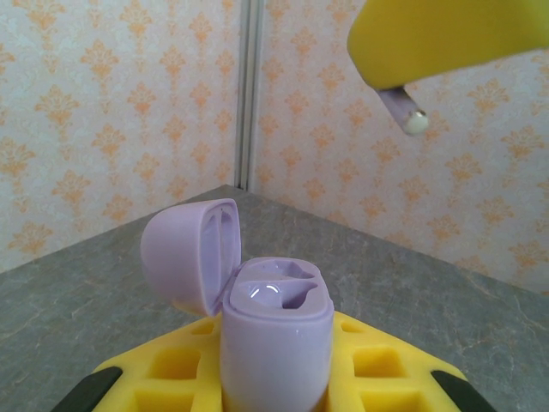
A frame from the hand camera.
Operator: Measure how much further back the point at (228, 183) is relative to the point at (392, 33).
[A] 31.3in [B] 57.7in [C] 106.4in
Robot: A
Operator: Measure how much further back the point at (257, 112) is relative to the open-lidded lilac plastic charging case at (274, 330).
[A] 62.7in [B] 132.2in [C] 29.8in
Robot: C
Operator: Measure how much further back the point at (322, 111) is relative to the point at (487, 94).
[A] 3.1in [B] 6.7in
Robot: B
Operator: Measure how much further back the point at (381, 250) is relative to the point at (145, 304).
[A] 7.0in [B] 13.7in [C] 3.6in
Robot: A
